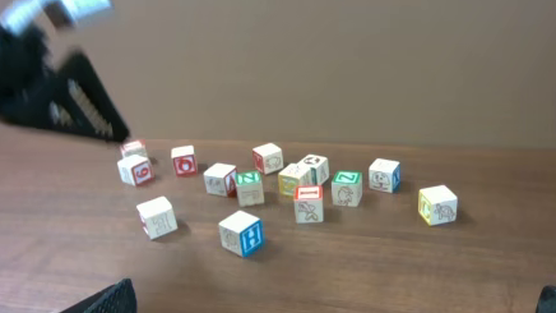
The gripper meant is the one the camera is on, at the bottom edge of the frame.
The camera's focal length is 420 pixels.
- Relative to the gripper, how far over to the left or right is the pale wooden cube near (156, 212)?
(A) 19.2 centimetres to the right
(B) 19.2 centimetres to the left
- (B) 19.2 centimetres to the left
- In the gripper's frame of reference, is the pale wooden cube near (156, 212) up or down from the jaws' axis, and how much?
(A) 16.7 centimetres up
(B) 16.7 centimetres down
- (B) 16.7 centimetres down
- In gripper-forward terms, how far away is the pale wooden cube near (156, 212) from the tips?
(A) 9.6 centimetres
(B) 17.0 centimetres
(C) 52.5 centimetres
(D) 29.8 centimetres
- (D) 29.8 centimetres
